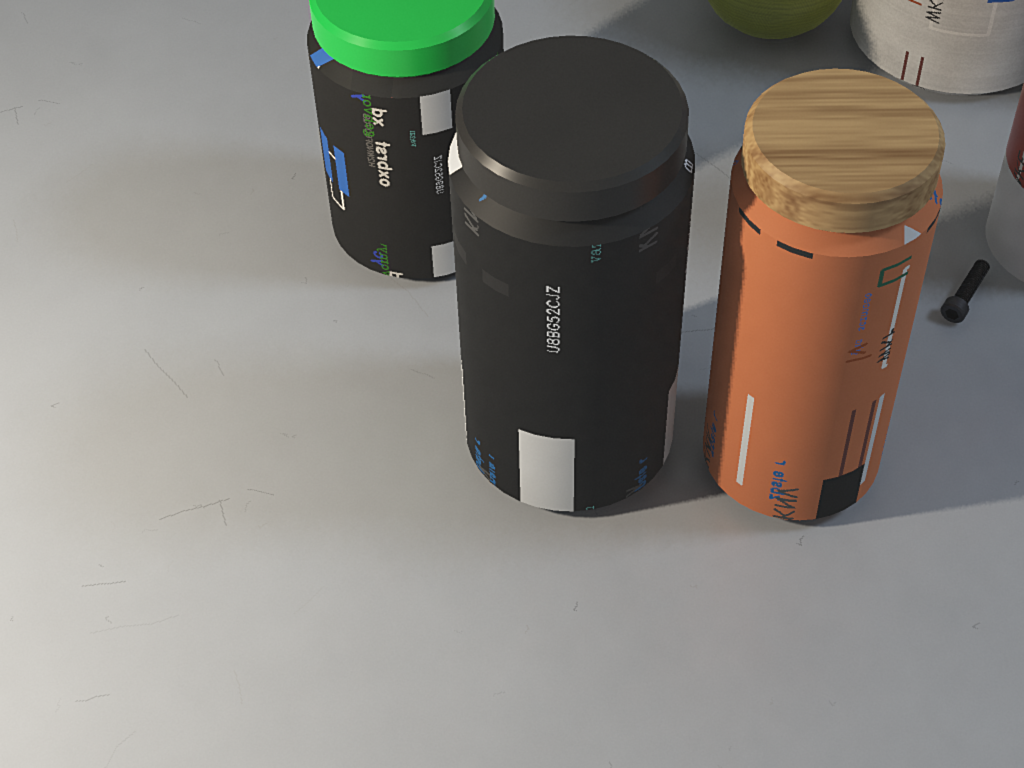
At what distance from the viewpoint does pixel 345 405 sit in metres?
0.61

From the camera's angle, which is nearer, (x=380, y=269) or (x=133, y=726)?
(x=133, y=726)

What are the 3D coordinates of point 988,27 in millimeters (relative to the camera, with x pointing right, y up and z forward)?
(187, 140, 679)

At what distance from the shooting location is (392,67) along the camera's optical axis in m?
0.57

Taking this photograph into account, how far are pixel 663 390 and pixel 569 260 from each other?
84mm

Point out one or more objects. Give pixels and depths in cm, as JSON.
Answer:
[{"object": "bolt", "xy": [964, 294], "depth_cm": 63.3}]

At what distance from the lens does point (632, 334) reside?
0.51 metres

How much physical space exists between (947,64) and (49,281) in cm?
36.4

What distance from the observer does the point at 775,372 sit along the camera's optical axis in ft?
1.70

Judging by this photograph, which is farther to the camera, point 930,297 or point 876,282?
point 930,297

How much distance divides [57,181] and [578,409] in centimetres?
27.1

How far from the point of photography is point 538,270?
48.8 centimetres

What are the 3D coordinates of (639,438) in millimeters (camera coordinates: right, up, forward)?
(41, -18, 557)

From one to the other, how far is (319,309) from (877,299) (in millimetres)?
233

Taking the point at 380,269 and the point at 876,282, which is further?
the point at 380,269

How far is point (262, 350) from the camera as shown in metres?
0.63

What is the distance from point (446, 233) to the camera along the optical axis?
63.0cm

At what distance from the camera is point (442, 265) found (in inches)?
25.26
